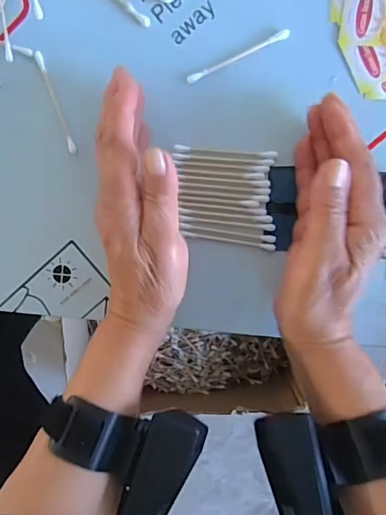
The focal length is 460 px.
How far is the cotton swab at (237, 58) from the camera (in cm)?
31.5
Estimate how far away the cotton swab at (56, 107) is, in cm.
33.0
